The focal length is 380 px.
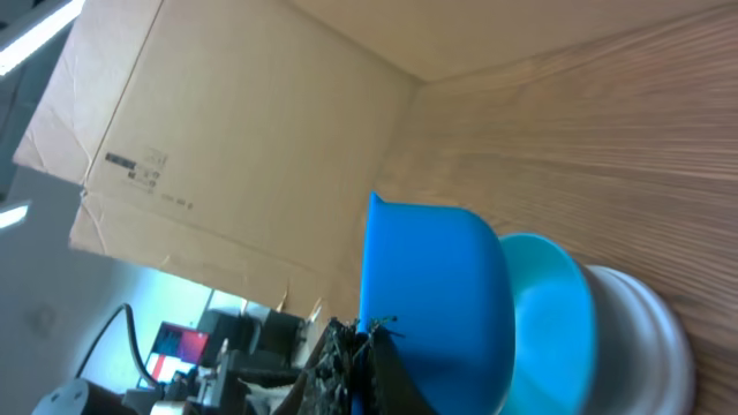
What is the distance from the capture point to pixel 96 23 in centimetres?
80.3

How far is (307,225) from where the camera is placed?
1.03 metres

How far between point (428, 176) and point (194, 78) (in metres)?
0.59

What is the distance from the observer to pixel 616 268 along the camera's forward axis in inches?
13.07

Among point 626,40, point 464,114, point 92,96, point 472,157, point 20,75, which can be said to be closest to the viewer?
point 626,40

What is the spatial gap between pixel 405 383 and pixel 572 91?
1.665ft

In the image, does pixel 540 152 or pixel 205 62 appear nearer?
pixel 540 152

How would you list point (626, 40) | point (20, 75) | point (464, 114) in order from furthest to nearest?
point (20, 75), point (464, 114), point (626, 40)

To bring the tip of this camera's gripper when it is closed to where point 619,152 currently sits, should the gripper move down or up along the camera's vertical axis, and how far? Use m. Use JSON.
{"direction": "up", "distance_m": 0.088}

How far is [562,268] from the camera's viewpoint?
30.6cm

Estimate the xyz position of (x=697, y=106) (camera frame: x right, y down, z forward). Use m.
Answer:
(0.286, -0.086, 0.321)

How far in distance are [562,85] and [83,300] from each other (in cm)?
363.1

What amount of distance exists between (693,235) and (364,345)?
1.070 feet

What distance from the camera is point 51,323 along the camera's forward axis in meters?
2.93

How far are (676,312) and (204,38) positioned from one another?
0.96m

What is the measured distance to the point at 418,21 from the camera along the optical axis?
63.9 cm

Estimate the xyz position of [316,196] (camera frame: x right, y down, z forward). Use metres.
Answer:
(-0.134, -0.025, 1.022)

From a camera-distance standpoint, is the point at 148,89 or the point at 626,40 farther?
the point at 148,89

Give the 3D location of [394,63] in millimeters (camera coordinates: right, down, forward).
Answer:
(72, -350, 923)

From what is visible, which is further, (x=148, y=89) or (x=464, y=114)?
(x=148, y=89)

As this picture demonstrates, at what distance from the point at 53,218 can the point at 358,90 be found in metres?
3.00

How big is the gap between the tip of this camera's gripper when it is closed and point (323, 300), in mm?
1016

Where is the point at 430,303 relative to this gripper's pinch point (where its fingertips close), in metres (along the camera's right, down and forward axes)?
(0.018, -0.008, 0.008)

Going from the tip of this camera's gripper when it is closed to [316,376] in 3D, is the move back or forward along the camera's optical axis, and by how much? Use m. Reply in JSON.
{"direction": "back", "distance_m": 0.030}

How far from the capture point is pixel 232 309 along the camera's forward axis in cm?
282.2

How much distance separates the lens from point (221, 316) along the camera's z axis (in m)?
2.68

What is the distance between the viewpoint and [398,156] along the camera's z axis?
96.0 cm
